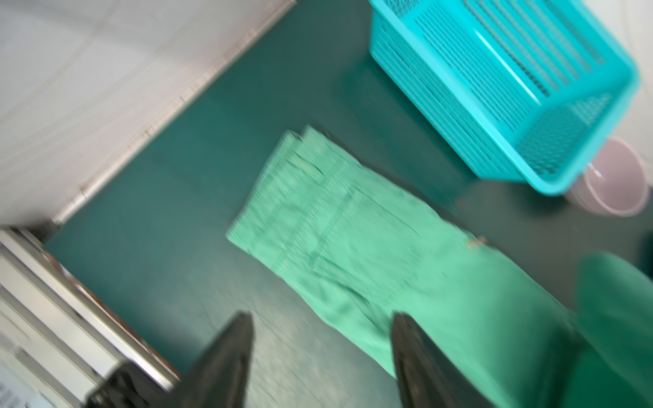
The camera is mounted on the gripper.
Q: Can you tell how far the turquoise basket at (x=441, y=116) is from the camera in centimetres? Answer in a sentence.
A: The turquoise basket at (x=441, y=116) has a depth from the camera of 33.4cm.
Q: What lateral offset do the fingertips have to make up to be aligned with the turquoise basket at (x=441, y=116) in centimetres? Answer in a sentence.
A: The sideways correction needed to align the end effector with the turquoise basket at (x=441, y=116) is 17.1cm right.
